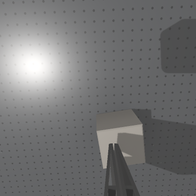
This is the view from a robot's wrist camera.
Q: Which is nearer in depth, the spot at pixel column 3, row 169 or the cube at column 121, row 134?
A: the cube at column 121, row 134
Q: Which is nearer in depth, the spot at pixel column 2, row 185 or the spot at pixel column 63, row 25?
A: the spot at pixel column 63, row 25
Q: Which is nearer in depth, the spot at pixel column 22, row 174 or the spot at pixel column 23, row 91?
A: the spot at pixel column 23, row 91
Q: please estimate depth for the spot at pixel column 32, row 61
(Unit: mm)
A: 125 mm
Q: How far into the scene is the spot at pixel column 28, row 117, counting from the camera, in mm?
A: 139 mm
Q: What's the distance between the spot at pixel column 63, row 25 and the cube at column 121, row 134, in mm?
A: 104 mm
